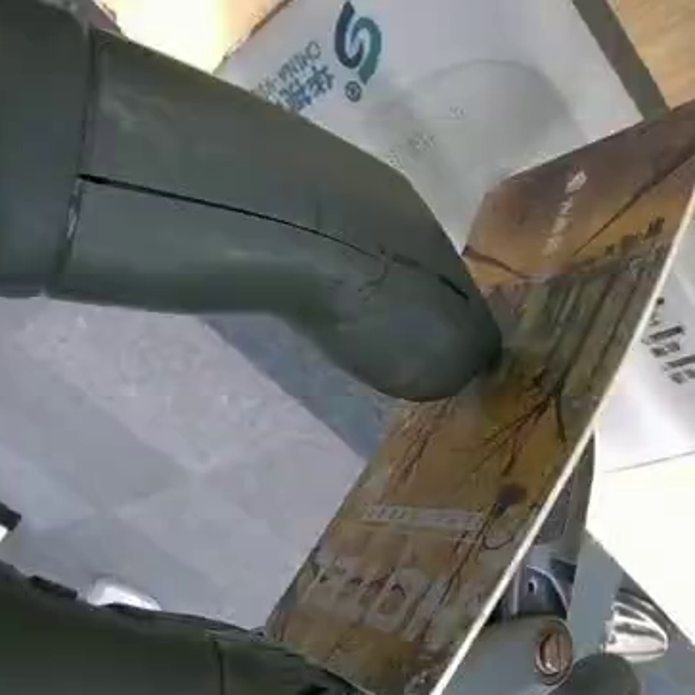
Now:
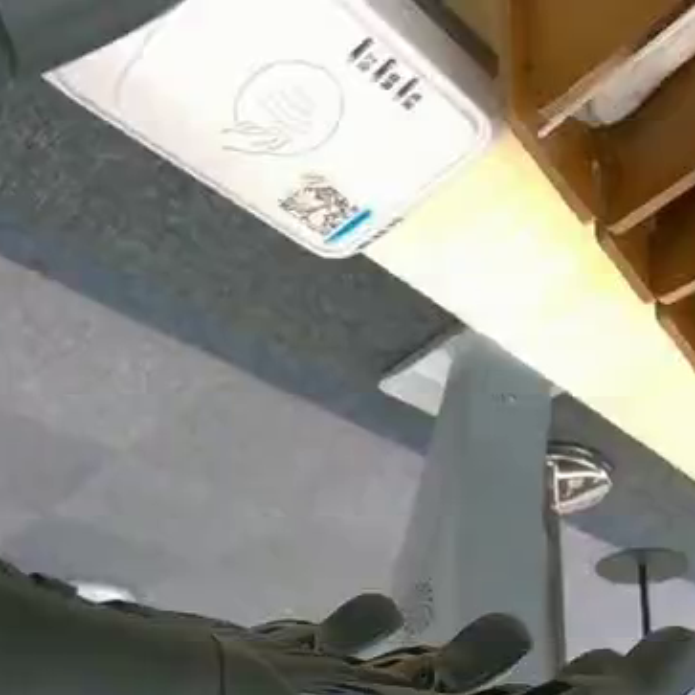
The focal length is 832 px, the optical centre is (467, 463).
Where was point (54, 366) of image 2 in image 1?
[157, 380]
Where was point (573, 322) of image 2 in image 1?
out of view
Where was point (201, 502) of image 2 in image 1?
[255, 544]
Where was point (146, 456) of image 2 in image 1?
[216, 486]
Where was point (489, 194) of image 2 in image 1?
out of view
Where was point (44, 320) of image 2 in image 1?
[162, 336]
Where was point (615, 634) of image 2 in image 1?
out of view
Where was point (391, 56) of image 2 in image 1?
[683, 325]
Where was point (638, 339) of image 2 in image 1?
out of view
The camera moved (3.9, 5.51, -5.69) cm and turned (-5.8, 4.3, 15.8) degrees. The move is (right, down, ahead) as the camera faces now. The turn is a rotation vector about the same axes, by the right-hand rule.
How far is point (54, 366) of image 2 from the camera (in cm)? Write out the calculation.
In image 1: (157, 380)
Lens distortion: small
Without the rotation = (157, 380) rotated by (5.8, -4.3, -15.8) degrees = (57, 392)
Parallax in y = 392 - 366 = 26 px
Pixels from centre = 392 - 463 = -71 px
Depth = (focal length × move down - pixels from centre × move ahead) / parallax = (832 × 5.51 - (-71) × (-5.69)) / 26 = (4584.32 - 403.99) / 26 = 4180.33 / 26 = 160.8 cm
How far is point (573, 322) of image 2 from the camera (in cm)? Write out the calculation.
In image 1: out of view, so can't triangulate
Depth ≈ 35.8 cm
